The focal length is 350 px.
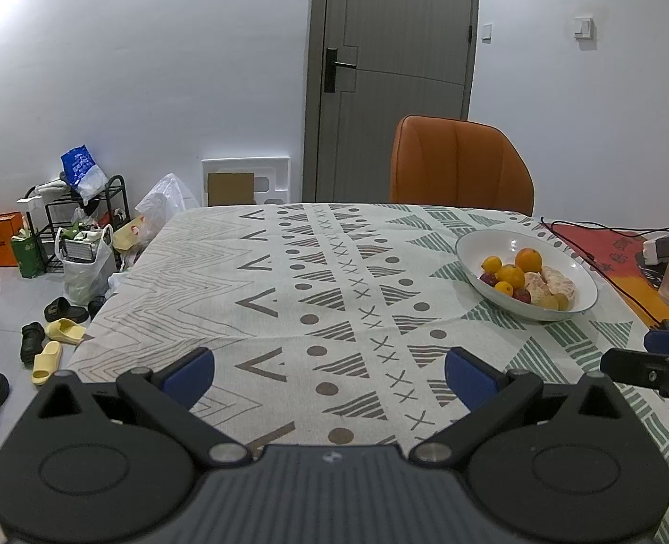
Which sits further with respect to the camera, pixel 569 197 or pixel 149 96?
pixel 149 96

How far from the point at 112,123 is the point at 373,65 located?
1414 mm

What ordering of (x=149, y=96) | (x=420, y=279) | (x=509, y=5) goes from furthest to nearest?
(x=149, y=96), (x=509, y=5), (x=420, y=279)

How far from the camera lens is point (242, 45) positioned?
4.638 feet

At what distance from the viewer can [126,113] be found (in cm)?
146.9

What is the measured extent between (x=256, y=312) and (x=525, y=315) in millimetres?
292

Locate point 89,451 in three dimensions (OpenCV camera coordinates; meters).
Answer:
(-0.048, 0.035, 0.049)

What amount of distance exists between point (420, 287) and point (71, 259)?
1721 millimetres

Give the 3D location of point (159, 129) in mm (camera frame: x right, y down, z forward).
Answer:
(-908, -737, 1554)

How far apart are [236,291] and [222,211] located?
0.855 ft

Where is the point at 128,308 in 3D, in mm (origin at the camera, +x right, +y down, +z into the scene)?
(-227, 41, 338)

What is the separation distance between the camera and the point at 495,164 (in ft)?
2.993

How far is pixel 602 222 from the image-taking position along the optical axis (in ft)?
3.032

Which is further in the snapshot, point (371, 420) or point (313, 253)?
point (313, 253)

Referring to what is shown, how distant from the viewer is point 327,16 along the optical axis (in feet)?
4.565

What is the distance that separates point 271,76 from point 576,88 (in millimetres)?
1369

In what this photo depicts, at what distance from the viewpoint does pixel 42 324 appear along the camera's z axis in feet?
4.092

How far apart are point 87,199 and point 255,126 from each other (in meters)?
0.959

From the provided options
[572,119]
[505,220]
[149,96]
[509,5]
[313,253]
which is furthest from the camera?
[149,96]

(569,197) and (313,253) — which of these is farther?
(569,197)

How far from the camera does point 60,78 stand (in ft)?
4.113

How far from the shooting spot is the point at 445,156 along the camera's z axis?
2.915ft

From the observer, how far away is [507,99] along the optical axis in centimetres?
136.2
